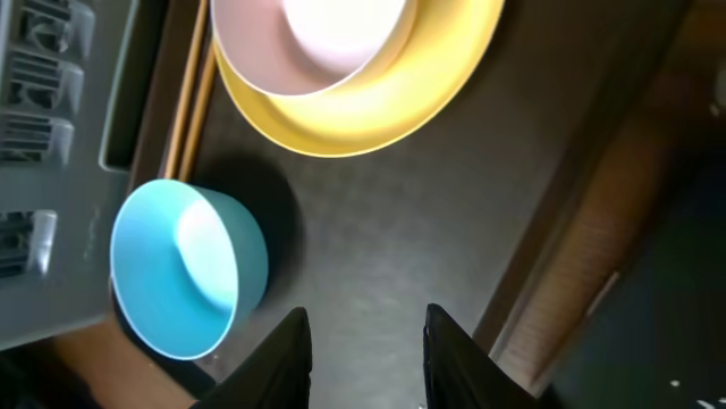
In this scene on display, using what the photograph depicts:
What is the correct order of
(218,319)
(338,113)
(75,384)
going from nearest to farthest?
(338,113)
(218,319)
(75,384)

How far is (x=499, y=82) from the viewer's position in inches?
7.65

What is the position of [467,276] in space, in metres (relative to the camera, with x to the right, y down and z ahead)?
(0.061, 0.042, 0.208)

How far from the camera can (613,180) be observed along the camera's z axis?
0.176m

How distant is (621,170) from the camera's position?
175 millimetres

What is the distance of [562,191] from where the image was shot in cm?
18.6

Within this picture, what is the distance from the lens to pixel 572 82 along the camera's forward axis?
0.181 metres

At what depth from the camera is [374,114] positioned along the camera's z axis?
22.1 centimetres

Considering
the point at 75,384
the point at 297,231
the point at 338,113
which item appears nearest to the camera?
the point at 338,113

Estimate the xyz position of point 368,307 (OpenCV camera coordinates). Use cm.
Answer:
(0.5, 6.7, 23.5)

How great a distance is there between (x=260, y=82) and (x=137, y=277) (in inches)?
6.85

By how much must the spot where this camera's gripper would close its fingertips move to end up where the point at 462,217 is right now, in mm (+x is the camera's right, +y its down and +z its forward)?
(58, -27, 112)

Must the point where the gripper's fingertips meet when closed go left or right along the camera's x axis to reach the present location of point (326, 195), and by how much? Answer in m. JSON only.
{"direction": "left", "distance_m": 0.022}

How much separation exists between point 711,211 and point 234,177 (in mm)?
273

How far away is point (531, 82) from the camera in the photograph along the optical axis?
0.617 ft

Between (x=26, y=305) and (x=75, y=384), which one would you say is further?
(x=75, y=384)

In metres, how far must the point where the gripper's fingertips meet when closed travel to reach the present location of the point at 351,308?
0.149

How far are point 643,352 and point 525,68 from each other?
151 millimetres

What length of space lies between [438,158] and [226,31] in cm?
14.2

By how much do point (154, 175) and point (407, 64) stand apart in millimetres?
223

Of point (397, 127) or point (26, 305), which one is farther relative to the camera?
point (26, 305)

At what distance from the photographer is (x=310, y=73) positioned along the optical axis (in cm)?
23.2

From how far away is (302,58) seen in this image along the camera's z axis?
23.6cm

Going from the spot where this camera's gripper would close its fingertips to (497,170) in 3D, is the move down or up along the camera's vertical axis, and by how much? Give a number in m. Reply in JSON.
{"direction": "up", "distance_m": 0.052}

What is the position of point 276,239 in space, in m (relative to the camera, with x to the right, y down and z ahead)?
(-0.059, 0.026, 0.261)

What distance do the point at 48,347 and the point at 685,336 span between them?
0.541 meters

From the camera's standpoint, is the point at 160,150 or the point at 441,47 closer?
the point at 441,47
